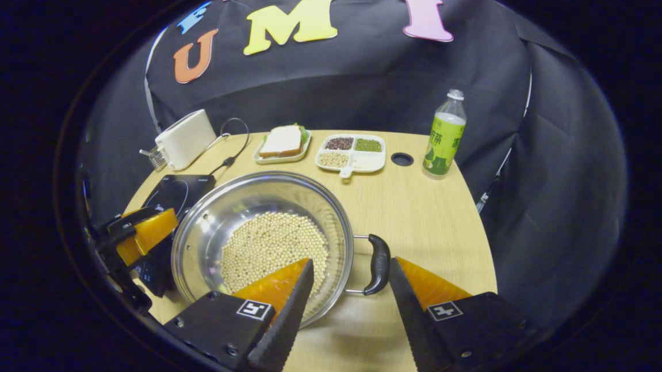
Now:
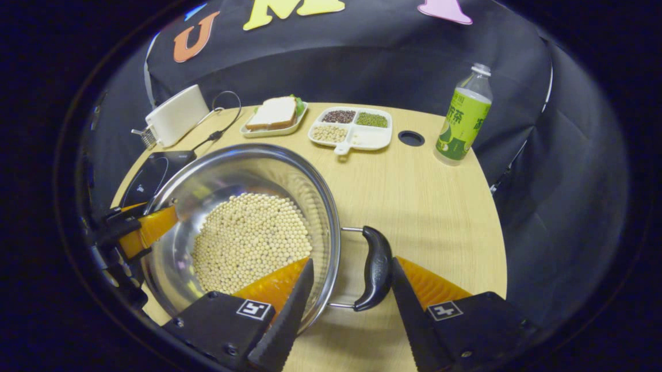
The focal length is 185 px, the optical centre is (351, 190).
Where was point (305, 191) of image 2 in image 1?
[323, 209]
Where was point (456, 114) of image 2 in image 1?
[437, 137]
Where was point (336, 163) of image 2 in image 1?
[341, 184]
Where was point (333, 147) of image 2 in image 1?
[338, 171]
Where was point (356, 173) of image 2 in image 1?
[359, 192]
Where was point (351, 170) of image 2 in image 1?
[354, 190]
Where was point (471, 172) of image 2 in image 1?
[455, 184]
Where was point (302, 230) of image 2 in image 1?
[320, 241]
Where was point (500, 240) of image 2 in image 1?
[483, 238]
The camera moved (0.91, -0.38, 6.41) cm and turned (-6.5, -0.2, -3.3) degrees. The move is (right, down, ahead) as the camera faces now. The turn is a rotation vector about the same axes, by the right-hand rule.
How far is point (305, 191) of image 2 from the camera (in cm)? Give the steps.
Match in image 1: (323, 209)
Lens distortion: small
With the camera's turn undone = (323, 209) rotated by (6.5, 0.2, 3.3) degrees = (323, 186)
Shift in x = 323 - 305 = 18 px
Pixels from centre = 323 - 351 = -28 px
Depth = (focal length · move right - pixels from centre · move ahead) / shift = (185 · 0.91 - (-28) · 6.41) / 18 = (168.35 - (-179.48)) / 18 = 347.83 / 18 = 19.3 cm
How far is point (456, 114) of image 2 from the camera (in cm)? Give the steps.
Match in image 1: (437, 137)
Lens distortion: too large to triangulate
Depth ≈ 22.4 cm
